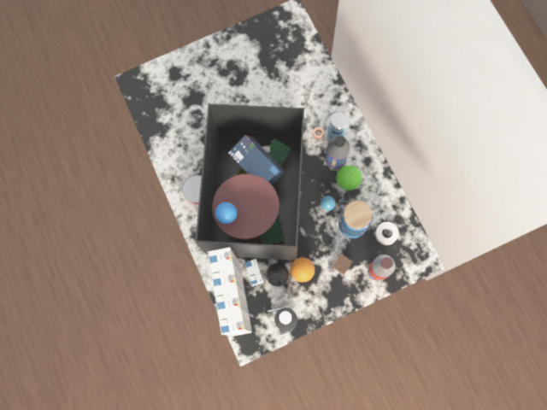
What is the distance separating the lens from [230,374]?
2481 millimetres

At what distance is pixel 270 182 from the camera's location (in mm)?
1593

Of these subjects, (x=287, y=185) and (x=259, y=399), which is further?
(x=259, y=399)

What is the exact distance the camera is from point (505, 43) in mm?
1189

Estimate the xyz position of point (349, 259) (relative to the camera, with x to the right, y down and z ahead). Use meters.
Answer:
(0.221, 0.157, 1.671)

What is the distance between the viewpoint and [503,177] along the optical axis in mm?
1449

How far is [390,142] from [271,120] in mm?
701

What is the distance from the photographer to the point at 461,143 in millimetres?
1593

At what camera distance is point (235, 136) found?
1.767 metres

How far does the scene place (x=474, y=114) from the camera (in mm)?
1451

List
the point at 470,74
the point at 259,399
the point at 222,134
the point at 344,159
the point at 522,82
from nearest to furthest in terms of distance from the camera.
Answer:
the point at 522,82, the point at 470,74, the point at 344,159, the point at 222,134, the point at 259,399

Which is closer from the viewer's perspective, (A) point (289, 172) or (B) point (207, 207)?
(B) point (207, 207)

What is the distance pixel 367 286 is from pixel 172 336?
3.861 feet

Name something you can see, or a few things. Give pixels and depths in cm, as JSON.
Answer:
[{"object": "ball", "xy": [226, 213], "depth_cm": 150.3}]

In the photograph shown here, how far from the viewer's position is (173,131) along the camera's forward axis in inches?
70.05

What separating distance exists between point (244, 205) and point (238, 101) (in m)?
0.398

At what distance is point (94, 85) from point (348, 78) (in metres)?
1.272

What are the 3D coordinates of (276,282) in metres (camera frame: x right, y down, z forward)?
(0.008, 0.214, 1.605)
